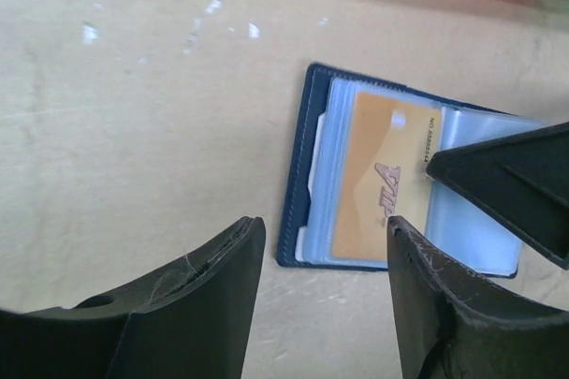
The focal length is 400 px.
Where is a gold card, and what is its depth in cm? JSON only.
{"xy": [395, 130], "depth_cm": 21.2}
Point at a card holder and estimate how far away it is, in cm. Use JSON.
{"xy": [461, 229], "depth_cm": 23.7}
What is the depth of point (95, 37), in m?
0.17
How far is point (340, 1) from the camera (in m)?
0.21
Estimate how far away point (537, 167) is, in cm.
18.2
